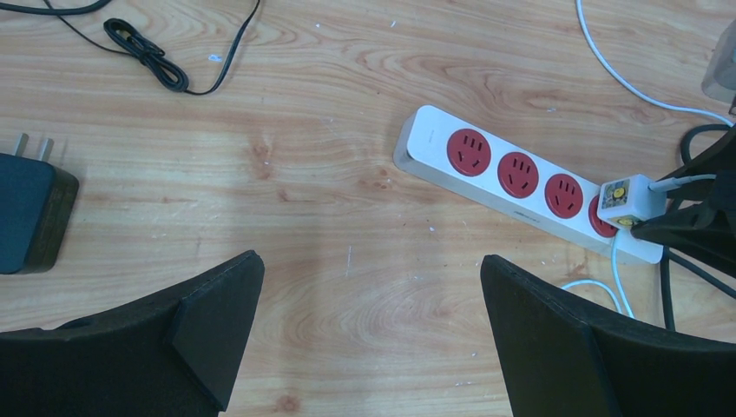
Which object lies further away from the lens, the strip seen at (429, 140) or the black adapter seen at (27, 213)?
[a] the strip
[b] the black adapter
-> a
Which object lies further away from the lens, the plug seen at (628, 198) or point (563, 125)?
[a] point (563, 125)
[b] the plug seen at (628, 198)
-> a
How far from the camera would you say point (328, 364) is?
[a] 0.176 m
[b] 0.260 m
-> b
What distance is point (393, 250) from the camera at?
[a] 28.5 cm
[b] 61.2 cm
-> a
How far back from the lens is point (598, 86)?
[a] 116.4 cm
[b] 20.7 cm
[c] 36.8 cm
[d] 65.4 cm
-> c
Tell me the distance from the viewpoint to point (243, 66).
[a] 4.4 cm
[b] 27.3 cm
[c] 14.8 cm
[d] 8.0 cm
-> b
